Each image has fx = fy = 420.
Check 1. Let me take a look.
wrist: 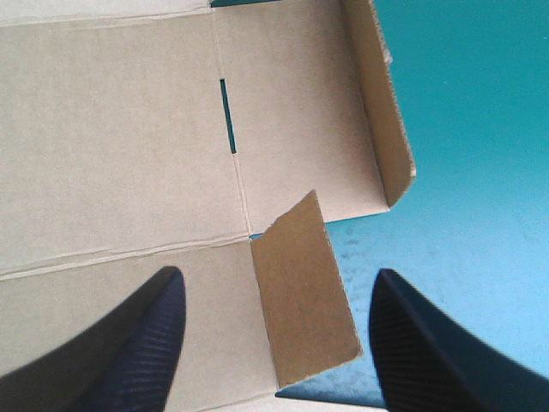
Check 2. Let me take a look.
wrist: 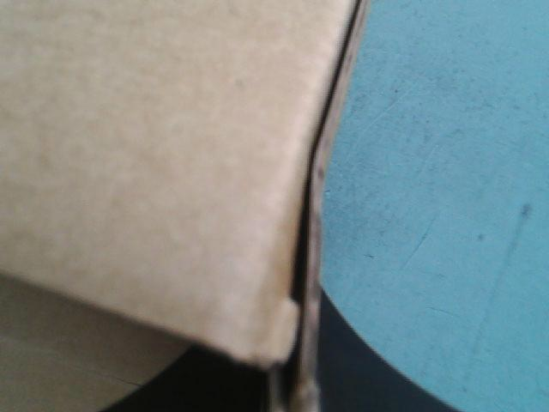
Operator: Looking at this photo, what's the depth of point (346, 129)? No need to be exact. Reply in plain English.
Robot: Looks like 295 mm.
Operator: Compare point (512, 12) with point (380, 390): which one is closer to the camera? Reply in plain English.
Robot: That would be point (380, 390).
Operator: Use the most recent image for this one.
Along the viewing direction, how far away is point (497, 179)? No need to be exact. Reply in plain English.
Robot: About 290 mm.
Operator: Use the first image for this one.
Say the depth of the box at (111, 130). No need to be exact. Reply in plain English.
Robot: Its depth is about 294 mm.
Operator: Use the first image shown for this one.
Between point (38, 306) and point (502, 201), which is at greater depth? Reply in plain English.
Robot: The farther one is point (502, 201).
